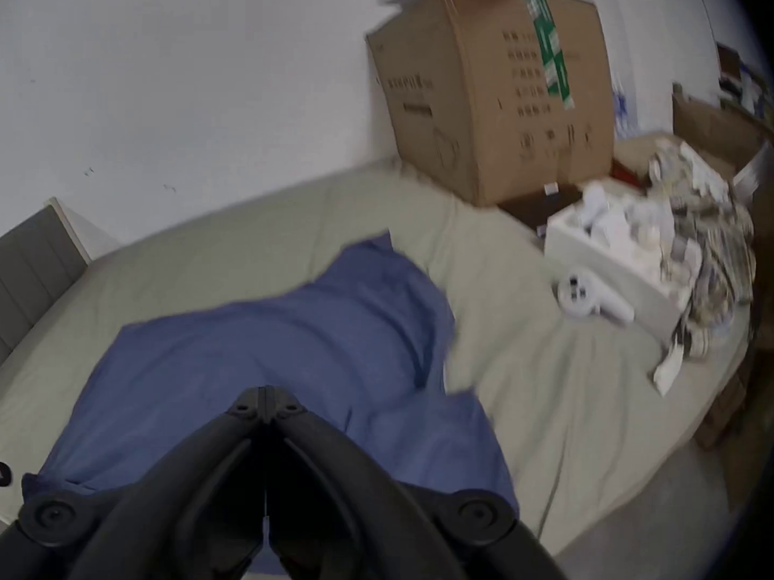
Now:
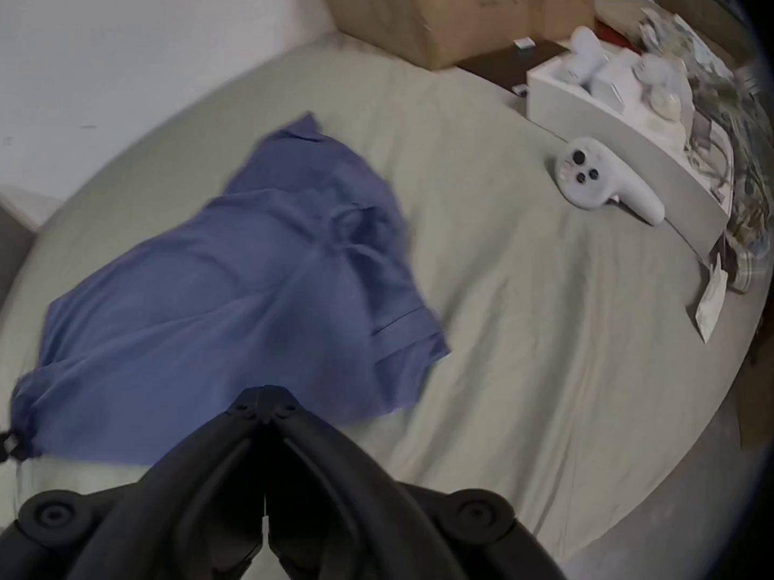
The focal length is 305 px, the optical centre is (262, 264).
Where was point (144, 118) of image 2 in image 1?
[220, 195]
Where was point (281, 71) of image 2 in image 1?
[353, 186]
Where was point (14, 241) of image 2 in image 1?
[67, 263]
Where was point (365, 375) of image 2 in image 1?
[428, 409]
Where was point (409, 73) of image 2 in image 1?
[460, 209]
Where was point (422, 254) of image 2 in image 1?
[464, 340]
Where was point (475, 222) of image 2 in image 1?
[499, 323]
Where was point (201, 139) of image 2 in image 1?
[283, 230]
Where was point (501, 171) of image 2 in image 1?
[519, 291]
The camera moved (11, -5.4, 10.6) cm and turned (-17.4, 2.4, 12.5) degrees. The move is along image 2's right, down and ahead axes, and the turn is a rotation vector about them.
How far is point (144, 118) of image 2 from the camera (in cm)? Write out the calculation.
Same point in image 1: (220, 195)
Lens distortion: too large to triangulate
Estimated depth ≈ 97.8 cm
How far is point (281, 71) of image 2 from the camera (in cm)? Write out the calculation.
Same point in image 1: (353, 186)
Lens distortion: too large to triangulate
Estimated depth ≈ 69.5 cm
